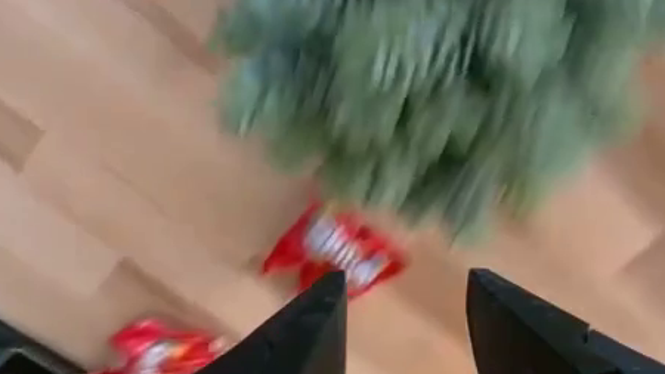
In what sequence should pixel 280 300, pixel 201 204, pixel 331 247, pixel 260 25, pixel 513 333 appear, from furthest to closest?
pixel 280 300
pixel 201 204
pixel 331 247
pixel 260 25
pixel 513 333

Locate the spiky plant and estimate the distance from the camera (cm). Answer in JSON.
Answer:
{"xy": [463, 59], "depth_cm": 10.4}

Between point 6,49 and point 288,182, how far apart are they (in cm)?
15.2

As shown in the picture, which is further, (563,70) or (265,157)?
(265,157)

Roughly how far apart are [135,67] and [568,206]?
23.8 cm

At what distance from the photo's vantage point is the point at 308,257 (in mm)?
256

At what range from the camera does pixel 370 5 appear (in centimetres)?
9.8

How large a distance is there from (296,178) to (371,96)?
0.159 meters

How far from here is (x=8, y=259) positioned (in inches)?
11.75

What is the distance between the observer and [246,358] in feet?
0.213

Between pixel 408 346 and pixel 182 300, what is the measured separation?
144mm

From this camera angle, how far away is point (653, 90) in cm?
22.9

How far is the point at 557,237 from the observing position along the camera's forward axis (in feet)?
0.861

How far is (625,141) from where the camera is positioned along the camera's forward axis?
23.9cm

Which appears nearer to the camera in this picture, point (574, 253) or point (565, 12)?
point (565, 12)

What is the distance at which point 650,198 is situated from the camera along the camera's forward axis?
249 mm

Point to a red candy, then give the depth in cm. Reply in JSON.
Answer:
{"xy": [333, 250], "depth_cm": 25.0}

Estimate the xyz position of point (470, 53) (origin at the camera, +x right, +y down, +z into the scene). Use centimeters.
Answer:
(3.0, -2.9, 10.4)

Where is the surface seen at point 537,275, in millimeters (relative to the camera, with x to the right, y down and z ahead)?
(121, 52, 273)
